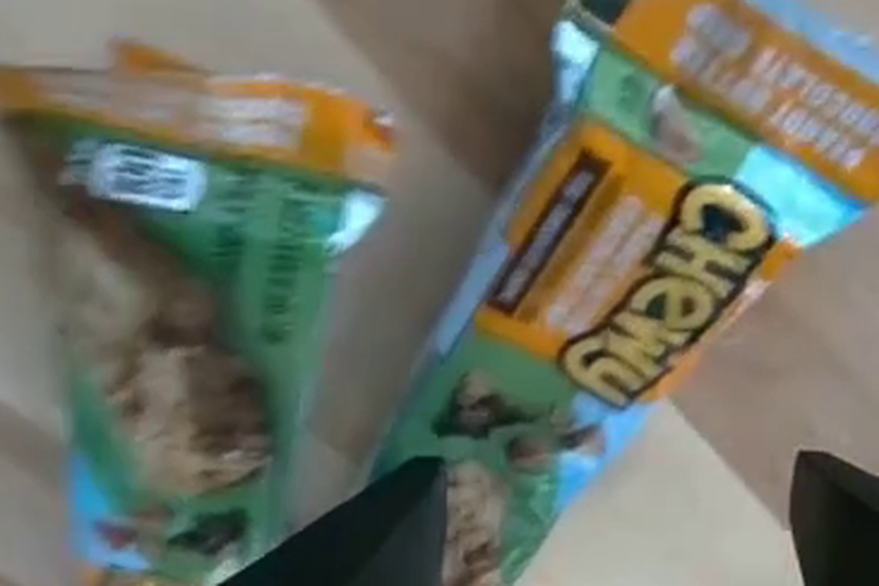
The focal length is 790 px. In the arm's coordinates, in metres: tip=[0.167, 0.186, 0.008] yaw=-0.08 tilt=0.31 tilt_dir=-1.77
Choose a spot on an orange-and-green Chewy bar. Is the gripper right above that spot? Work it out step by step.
Orange-and-green Chewy bar: at (666, 301)
Spot straight below the gripper: (616, 452)
Offset right in the image ≈ 0.005 m
Offset up in the image ≈ 0.025 m
Image right, in the arm's axes = (cos(yaw), sin(yaw)) = (cos(-0.08), sin(-0.08)) = (0.997, -0.080)
Image up, in the arm's axes = (-sin(yaw), cos(yaw)) = (0.080, 0.997)
Move = offset right · image right + offset up · image up = 0.005 · (0.997, -0.080) + 0.025 · (0.080, 0.997) = (0.007, 0.025) m
New position = tip + move = (0.167, 0.186) + (0.007, 0.025) = (0.174, 0.211) m
Length of the move = √(0.007² + 0.025²) = 0.026 m
Lined up (within 0.02 m)? 0.026 ≥ 0.02, so no
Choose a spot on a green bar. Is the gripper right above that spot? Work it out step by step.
Green bar: at (174, 373)
Spot straight below the gripper: (616, 452)
Offset right in the image ≈ -0.063 m
Offset up in the image ≈ 0.012 m
Image right, in the arm's axes = (cos(yaw), sin(yaw)) = (cos(-0.08), sin(-0.08)) = (0.997, -0.080)
Image up, in the arm's axes = (-sin(yaw), cos(yaw)) = (0.080, 0.997)
Move = offset right · image right + offset up · image up = -0.063 · (0.997, -0.080) + 0.012 · (0.080, 0.997) = (-0.062, 0.017) m
New position = tip + move = (0.167, 0.186) + (-0.062, 0.017) = (0.105, 0.203) m
Length of the move = √((-0.062)² + 0.017²) = 0.064 m
Lined up (within 0.02 m)? 0.064 ≥ 0.02, so no
